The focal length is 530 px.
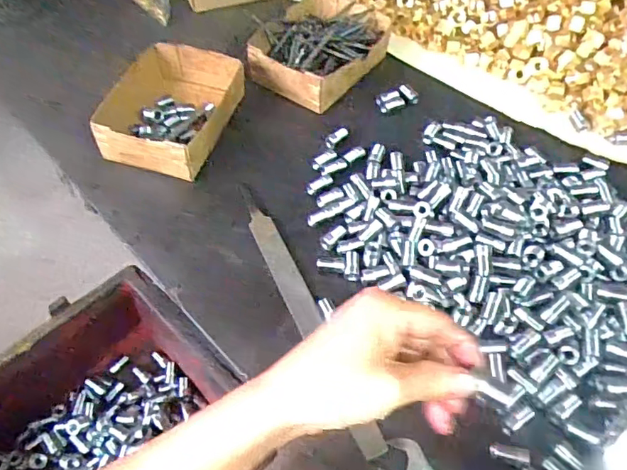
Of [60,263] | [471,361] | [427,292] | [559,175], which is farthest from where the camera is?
[60,263]

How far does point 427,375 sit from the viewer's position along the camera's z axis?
0.288 metres

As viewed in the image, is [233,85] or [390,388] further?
[233,85]

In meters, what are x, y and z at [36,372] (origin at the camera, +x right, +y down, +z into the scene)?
(-0.305, 0.151, 0.568)

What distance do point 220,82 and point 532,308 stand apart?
434 millimetres

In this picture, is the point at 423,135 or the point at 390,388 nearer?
the point at 390,388

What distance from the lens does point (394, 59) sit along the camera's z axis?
72.6cm

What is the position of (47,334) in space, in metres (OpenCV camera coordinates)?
(-0.289, 0.108, 0.562)

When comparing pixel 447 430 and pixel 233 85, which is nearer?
pixel 447 430

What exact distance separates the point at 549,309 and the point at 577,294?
0.032m

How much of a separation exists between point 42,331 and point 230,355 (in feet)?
0.770

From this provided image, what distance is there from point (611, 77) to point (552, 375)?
40.0 cm

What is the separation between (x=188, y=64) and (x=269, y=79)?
0.339 feet

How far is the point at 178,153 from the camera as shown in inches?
21.41

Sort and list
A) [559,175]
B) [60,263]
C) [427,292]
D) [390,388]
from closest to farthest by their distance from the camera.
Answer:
[390,388] → [427,292] → [559,175] → [60,263]

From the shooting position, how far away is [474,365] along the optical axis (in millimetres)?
309

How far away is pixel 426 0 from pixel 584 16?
20.1 centimetres

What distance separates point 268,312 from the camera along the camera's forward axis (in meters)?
0.482

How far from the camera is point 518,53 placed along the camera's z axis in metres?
0.701

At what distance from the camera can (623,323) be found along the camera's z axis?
47.5 cm

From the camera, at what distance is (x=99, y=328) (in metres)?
0.621

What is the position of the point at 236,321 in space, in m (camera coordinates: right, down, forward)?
(-0.070, 0.078, 0.476)

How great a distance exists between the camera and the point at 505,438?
1.373ft
